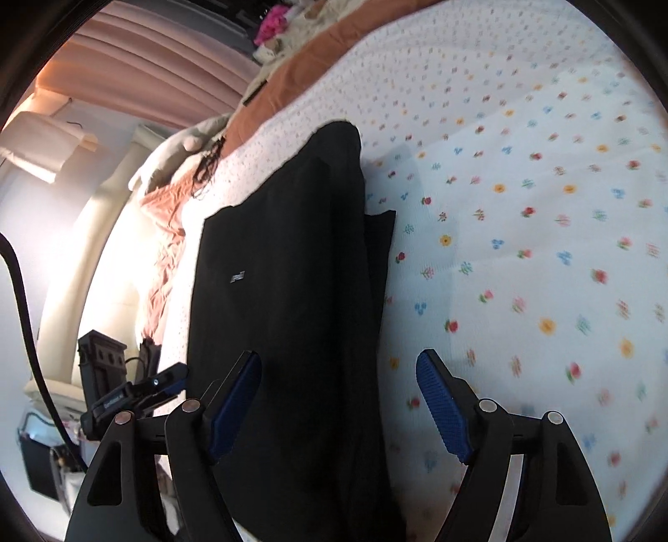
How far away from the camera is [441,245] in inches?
5.47

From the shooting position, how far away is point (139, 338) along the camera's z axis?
0.869m

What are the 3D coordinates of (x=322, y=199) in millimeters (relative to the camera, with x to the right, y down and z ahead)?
(-8, -53, 147)

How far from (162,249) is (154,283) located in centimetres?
17.2

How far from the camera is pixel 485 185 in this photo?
0.128 metres

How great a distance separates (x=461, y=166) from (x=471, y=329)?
0.106 meters

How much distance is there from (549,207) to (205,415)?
0.173m

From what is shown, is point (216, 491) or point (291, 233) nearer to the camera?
point (216, 491)

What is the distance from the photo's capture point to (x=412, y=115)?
198mm

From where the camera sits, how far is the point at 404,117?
0.205 meters

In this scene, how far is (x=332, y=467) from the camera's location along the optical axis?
10.1 cm

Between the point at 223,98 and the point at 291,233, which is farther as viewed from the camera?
the point at 223,98

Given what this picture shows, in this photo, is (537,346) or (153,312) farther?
(153,312)

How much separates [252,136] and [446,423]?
2.339 feet

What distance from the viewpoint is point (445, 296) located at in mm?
128

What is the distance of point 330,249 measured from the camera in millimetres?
138

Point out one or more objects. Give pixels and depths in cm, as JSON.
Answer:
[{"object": "peach cloth", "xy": [163, 234], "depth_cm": 87.8}]

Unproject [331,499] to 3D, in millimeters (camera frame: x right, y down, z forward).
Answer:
(-3, 102, 96)
